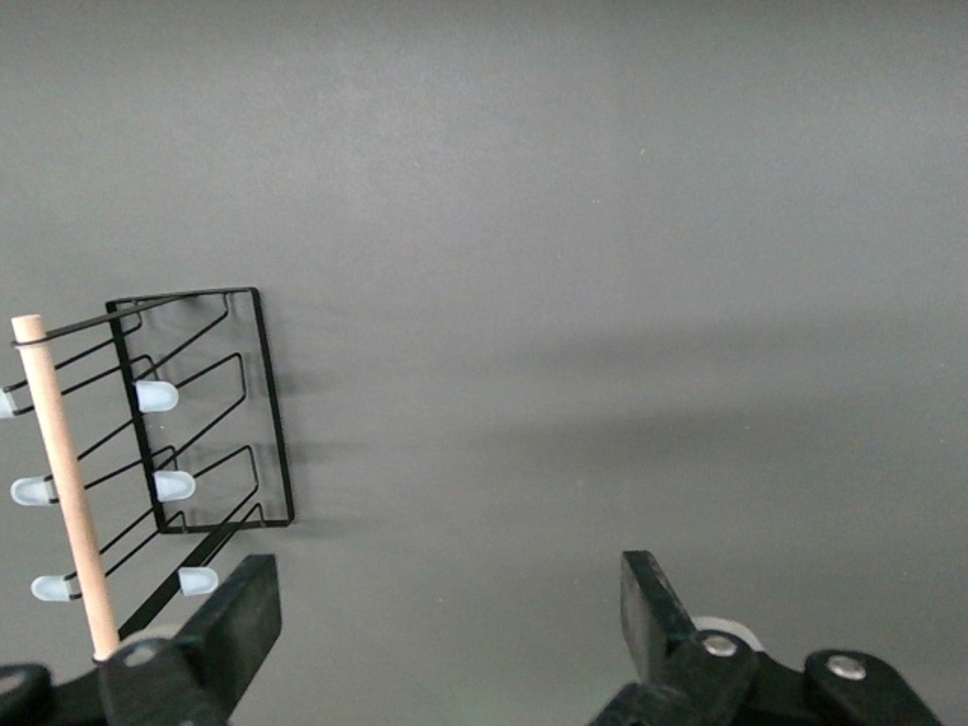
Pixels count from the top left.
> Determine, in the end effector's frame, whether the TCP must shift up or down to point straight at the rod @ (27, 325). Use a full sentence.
In gripper coordinates, the vertical direction toward the rod @ (27, 325) is up.
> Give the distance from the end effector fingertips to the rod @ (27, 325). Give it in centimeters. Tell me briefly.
Straight-line range from the fingertips to the rod @ (27, 325): 32.4 cm.
